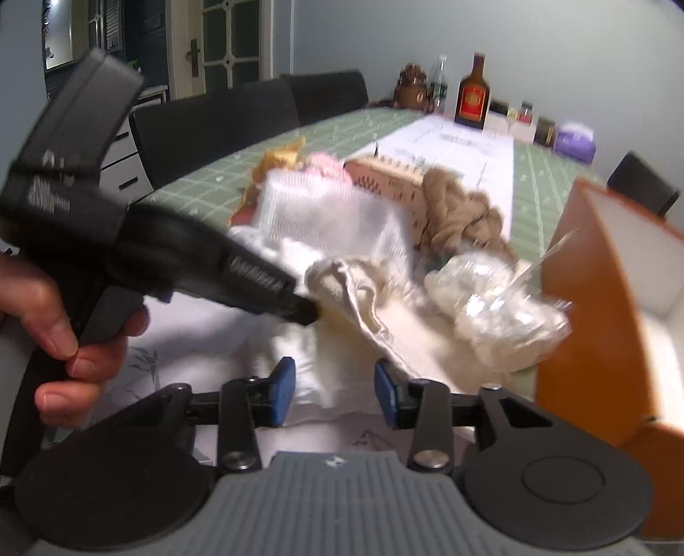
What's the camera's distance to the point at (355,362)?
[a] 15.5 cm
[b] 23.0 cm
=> a
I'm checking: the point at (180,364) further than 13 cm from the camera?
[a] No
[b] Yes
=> b
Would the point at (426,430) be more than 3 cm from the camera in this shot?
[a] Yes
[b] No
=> a
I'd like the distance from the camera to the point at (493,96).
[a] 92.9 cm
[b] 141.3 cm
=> a
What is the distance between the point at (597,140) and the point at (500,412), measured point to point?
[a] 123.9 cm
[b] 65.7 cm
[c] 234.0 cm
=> a
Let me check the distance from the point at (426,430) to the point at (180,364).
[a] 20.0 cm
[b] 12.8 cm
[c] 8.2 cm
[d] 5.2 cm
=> a
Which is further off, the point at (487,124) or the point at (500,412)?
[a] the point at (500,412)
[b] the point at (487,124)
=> b
